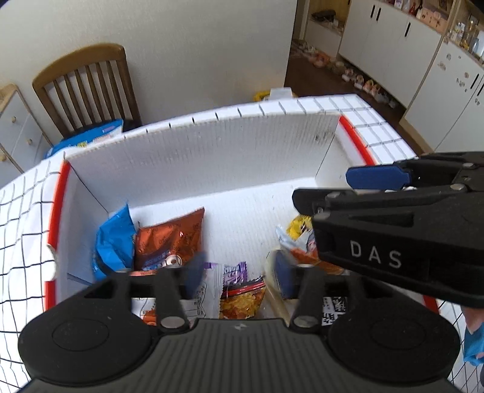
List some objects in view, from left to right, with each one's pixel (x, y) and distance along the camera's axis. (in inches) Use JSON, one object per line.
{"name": "wooden chair", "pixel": [74, 69], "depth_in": 22.8}
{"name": "blue snack bag", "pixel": [114, 251], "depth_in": 6.5}
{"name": "blue snack bag", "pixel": [115, 127], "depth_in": 29.7}
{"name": "brown snack bag", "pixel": [175, 241], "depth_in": 7.7}
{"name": "white snack packet", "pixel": [205, 303], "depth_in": 5.2}
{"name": "red and yellow snack packet", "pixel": [243, 302], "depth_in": 6.5}
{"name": "white cardboard box", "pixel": [244, 164], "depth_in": 9.3}
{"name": "white cabinet", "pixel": [326, 40], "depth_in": 74.8}
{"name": "shoe", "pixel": [358, 84], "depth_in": 69.6}

